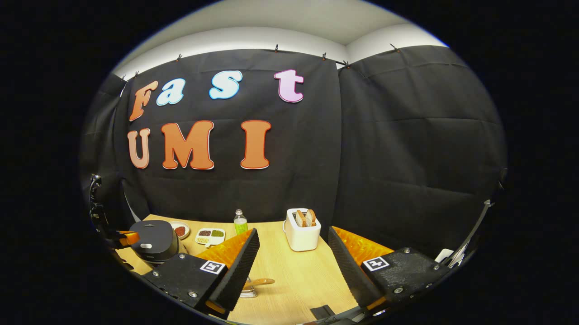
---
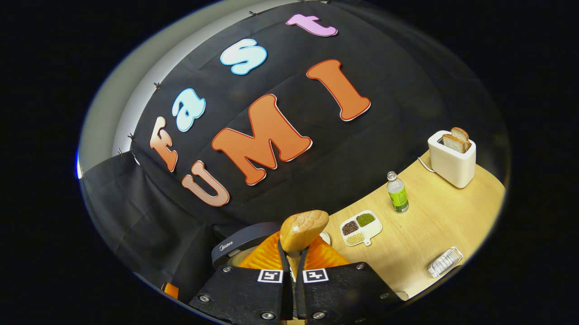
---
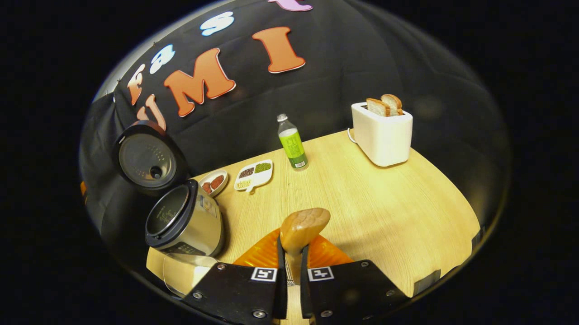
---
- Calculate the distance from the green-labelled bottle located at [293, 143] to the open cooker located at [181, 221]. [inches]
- About 15.1 in.
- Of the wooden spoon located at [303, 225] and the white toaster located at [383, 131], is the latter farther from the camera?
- yes
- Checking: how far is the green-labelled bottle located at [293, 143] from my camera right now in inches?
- The depth is 17.1 in.
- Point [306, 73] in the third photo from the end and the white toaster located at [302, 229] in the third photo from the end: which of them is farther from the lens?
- Point [306, 73] in the third photo from the end.
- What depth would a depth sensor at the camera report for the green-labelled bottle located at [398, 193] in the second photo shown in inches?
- About 14.5 in.
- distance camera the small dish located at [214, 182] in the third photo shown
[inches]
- The depth is 23.7 in.
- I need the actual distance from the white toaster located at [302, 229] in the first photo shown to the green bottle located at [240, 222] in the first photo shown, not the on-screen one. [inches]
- It's about 11.1 in.
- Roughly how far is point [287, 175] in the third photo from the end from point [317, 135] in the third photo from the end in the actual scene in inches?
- That's roughly 13.5 in.
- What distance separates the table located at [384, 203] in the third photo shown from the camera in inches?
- Maybe 10.4 in.
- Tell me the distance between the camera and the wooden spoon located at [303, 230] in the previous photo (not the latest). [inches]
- About 3.7 in.
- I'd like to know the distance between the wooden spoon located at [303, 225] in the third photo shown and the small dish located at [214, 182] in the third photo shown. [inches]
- roughly 24.7 in
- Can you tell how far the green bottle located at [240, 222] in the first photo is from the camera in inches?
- Its depth is about 22.8 in.
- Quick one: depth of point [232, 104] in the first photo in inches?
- Maybe 28.1 in.
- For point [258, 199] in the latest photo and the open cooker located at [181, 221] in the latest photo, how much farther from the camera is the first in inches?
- Depth difference is 8.4 in.
